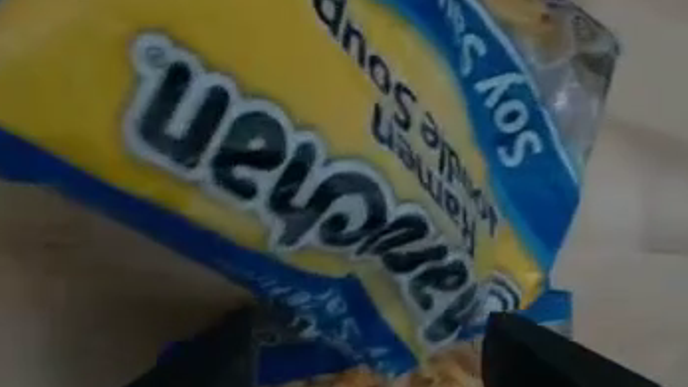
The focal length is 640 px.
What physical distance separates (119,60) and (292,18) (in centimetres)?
2.6

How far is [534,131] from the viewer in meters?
0.141

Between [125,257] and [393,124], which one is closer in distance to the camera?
[393,124]

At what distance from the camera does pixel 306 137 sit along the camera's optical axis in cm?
10.1

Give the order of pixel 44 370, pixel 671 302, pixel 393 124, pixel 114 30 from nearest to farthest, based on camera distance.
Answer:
pixel 114 30 < pixel 393 124 < pixel 44 370 < pixel 671 302

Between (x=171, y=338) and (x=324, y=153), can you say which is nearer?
(x=324, y=153)

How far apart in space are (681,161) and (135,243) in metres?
0.240

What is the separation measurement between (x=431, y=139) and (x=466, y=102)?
0.046ft

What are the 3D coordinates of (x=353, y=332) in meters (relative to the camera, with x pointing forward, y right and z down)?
(0.122, 0.002, 0.027)

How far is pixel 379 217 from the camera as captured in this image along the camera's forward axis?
111 millimetres

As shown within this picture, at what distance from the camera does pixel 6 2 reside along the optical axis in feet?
0.275

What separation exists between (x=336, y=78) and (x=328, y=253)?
0.096 ft

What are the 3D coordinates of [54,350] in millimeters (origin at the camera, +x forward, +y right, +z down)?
(131, -61, 33)

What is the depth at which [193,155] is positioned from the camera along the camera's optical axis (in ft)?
0.307

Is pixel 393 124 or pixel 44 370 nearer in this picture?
pixel 393 124

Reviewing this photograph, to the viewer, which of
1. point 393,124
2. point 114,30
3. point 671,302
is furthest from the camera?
point 671,302

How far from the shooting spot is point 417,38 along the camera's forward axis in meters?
0.114

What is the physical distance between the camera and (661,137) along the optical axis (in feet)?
0.874

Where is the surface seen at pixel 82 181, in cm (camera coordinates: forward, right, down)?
(8.9, -3.7, -0.2)

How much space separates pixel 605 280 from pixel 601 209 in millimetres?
35

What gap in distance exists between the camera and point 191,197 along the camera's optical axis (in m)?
0.096

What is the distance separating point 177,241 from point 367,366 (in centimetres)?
5.8

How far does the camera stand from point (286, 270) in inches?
4.27
